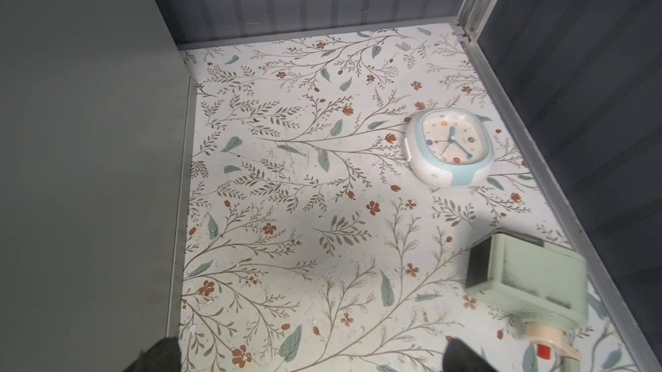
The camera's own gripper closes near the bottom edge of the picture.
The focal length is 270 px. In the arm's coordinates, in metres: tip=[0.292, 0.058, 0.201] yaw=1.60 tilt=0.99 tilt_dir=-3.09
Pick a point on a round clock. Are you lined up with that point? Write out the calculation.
Round clock: at (448, 145)
Where the gripper would land if it went straight down: (315, 360)
Offset right in the image ≈ 0.169 m
Offset up in the image ≈ 0.215 m
Image right, in the arm's axes = (cos(yaw), sin(yaw)) = (cos(1.60), sin(1.60)) = (-0.029, 1.000)
Image up, in the arm's axes = (-sin(yaw), cos(yaw)) = (-1.000, -0.029)
Move = offset right × image right + offset up × image up = 0.169 × (-0.029, 1.000) + 0.215 × (-1.000, -0.029) = (-0.220, 0.163) m
New position = tip + move = (0.292, 0.058) + (-0.220, 0.163) = (0.072, 0.221) m
Length of the move = √((-0.220)² + 0.163²) = 0.274 m
Lined up (within 0.02 m)? 0.274 ≥ 0.02, so no
